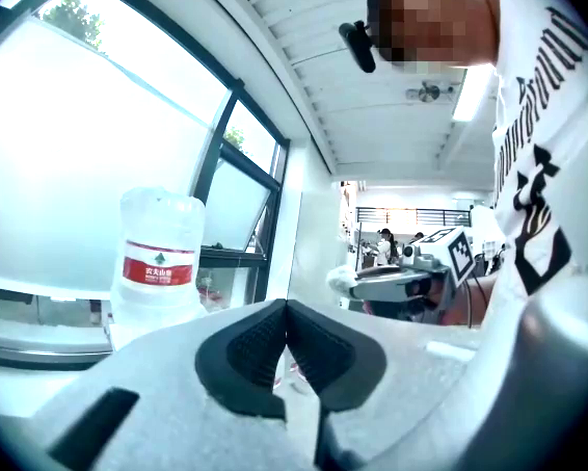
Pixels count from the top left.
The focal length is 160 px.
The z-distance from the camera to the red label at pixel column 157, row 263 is 322 millimeters.
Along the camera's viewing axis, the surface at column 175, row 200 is 358 millimeters out.
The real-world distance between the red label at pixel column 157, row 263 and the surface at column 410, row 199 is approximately 7914 millimeters.
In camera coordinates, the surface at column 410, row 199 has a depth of 5866 millimeters.
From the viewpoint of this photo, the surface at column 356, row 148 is 2164 millimeters away.
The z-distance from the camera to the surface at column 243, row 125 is 1262 millimeters.
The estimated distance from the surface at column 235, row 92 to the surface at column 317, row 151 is 1390 millimeters.
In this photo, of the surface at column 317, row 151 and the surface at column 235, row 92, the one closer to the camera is the surface at column 235, row 92.
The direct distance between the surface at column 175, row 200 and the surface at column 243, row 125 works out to 1333 millimeters.
